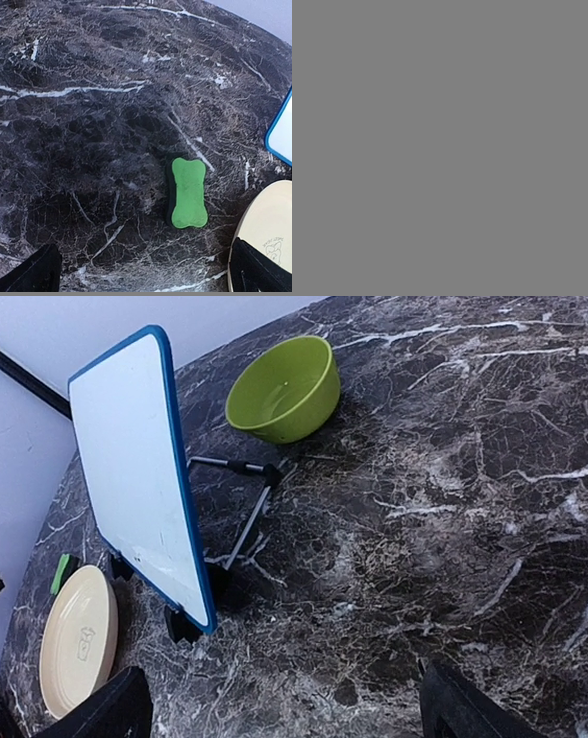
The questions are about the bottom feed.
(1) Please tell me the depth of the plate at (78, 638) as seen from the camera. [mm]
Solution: about 390mm
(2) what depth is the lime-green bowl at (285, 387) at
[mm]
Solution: about 347mm
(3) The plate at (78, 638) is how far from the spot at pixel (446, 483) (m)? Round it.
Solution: about 0.45m
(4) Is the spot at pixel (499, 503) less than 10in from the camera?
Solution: yes
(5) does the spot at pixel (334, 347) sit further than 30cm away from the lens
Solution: yes
